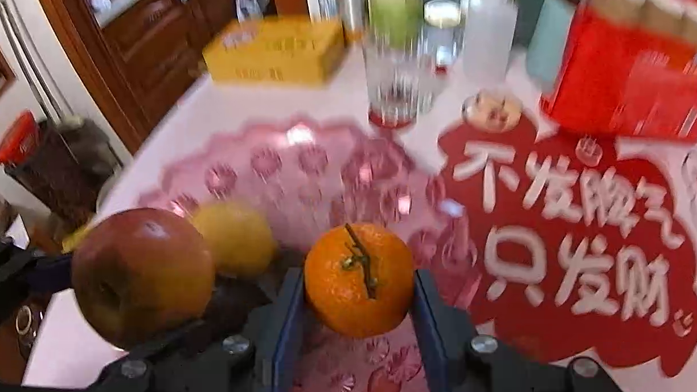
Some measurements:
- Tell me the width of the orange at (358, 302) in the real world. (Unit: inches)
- 1.4 inches
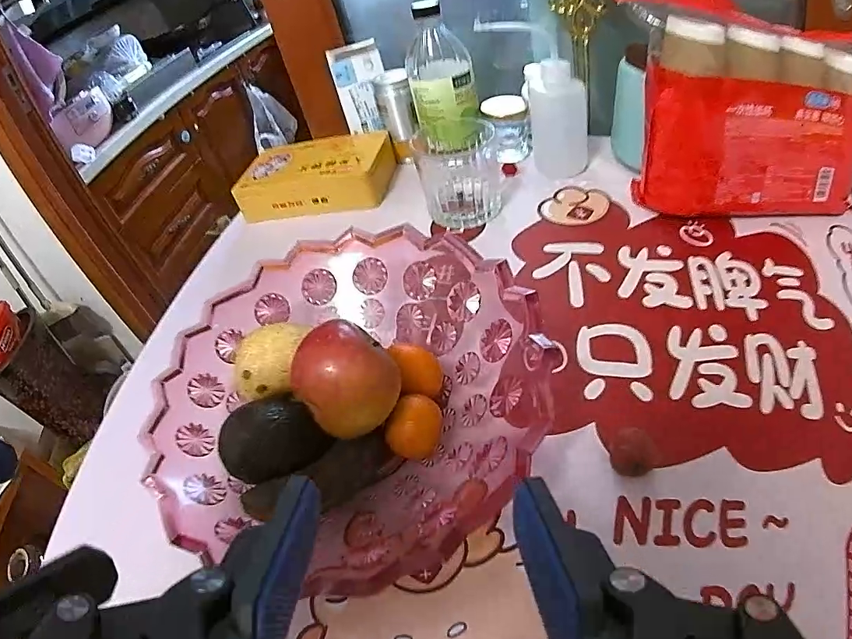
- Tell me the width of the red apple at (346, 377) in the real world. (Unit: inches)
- 2.6 inches
